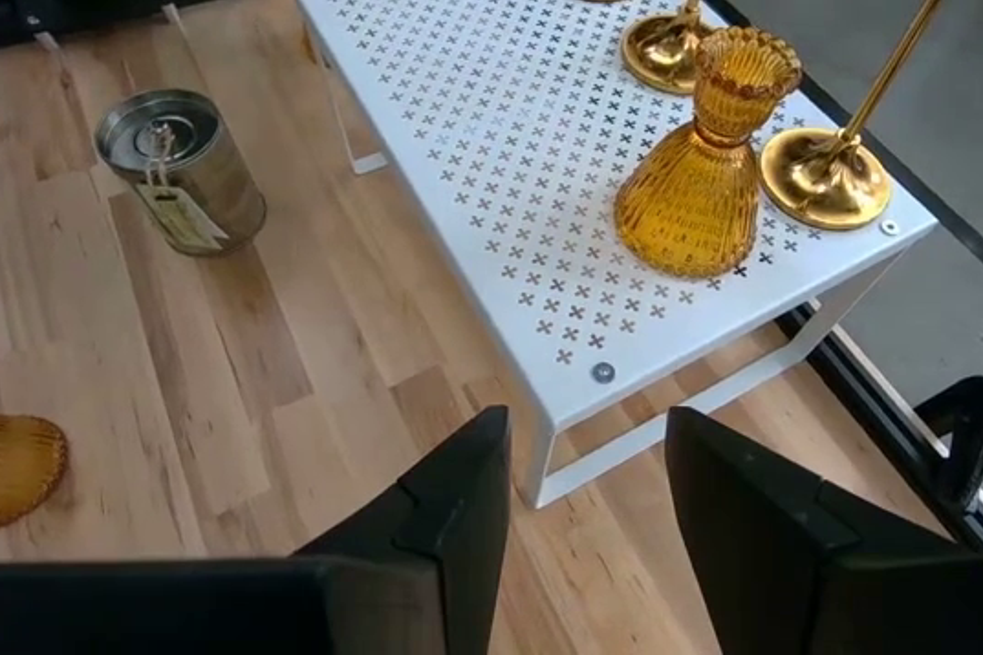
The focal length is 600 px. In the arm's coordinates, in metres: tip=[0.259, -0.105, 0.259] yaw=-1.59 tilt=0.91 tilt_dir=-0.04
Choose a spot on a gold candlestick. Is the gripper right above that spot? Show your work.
Gold candlestick: pixel (826, 178)
Going straight down, the gripper lands at: (550, 611)
Error right in the picture ≈ 0.131 m
Error up in the picture ≈ 0.176 m
Picture right, in the arm's axes = (cos(yaw), sin(yaw)) = (cos(-1.59), sin(-1.59)) = (-0.019, -1.000)
Picture up, in the arm's axes = (-sin(yaw), cos(yaw)) = (1.000, -0.019)
Move = error right × picture right + error up × picture up = 0.131 × (-0.019, -1.000) + 0.176 × (1.000, -0.019) = (0.174, -0.134) m
Goal = tip + move = (0.259, -0.105) + (0.174, -0.134) = (0.433, -0.239) m
Distance to move = √(0.174² + (-0.134)²) = 0.220 m
Lined up (within 0.02 m)? 0.220 ≥ 0.02, so no
